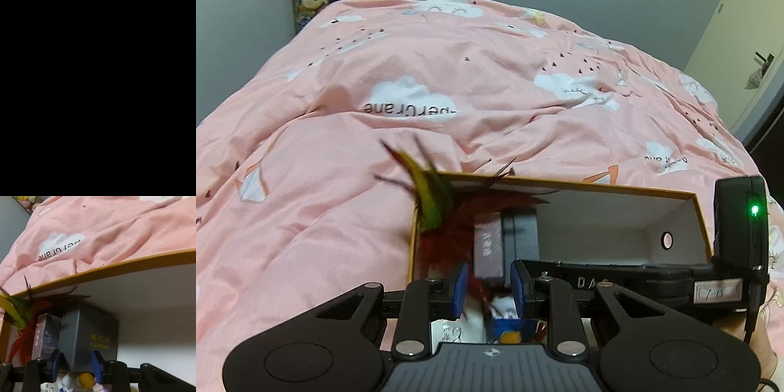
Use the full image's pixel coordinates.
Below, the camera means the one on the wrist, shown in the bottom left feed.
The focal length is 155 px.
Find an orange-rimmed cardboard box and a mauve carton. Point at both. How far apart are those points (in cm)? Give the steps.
Orange-rimmed cardboard box: pixel (120, 265), depth ~ 9.8 cm
Mauve carton: pixel (46, 337), depth ~ 16.5 cm
Offset across the image ~ 8.5 cm
Depth offset = 16.5 - 9.8 = 6.7 cm
Straight-line distance = sqrt(offset across the image**2 + depth offset**2) = sqrt(8.5**2 + 6.7**2) = 10.8 cm
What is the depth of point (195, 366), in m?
0.128
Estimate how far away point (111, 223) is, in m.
0.299
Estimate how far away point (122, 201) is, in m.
0.304
